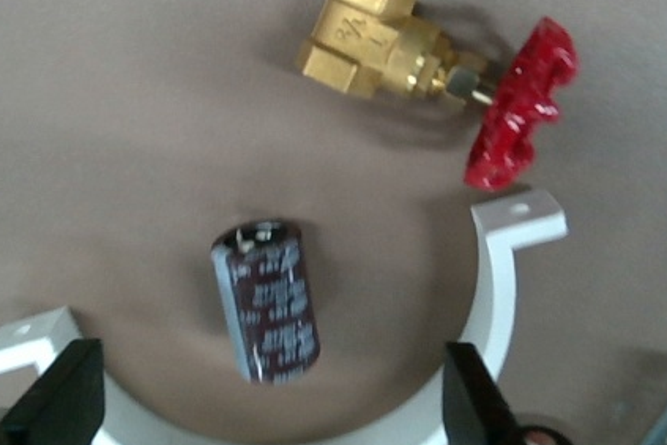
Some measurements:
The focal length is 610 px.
Input: Estimate the capacitor's real width, not how big it looks in the image. Give it in millimeters.
Output: Looks like 29 millimetres.
Input: What is the true length of the capacitor, not its size in pixels in millimeters?
Output: Estimated 54 millimetres.
Input: What's the distance from my viewpoint to the capacitor in millimeters?
Output: About 200 millimetres.
